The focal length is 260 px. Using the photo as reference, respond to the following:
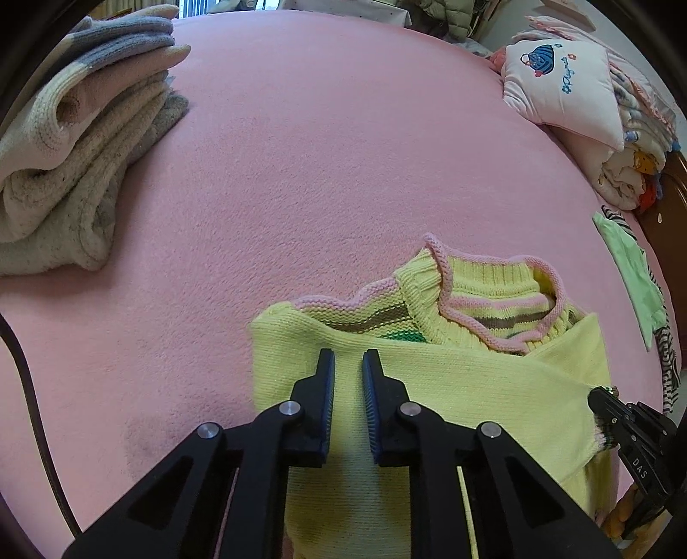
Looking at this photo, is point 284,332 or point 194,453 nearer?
point 194,453

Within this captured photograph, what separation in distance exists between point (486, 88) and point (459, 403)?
841 millimetres

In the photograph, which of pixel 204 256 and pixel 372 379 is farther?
pixel 204 256

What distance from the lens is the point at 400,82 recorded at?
1.014 feet

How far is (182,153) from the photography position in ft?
0.51

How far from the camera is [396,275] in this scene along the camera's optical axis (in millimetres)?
130

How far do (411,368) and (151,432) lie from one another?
12.8 centimetres

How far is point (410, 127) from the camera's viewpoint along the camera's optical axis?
0.785 ft

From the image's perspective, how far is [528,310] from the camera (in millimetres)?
153

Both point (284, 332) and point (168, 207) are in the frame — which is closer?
point (284, 332)

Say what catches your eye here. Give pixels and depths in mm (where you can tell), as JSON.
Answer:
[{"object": "small yellow knit sweater", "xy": [451, 387], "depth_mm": 114}, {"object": "pink bedspread", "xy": [322, 151], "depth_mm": 185}, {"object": "cable", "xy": [26, 387]}]

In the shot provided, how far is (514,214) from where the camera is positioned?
223mm

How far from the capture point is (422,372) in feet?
0.38

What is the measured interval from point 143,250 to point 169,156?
89 millimetres

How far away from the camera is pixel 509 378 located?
12.0 cm

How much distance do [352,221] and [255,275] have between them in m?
0.07

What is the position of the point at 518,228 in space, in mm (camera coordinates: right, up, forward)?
(174, 62, 214)

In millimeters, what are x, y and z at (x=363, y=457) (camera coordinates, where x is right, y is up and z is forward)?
(9, -69, 95)
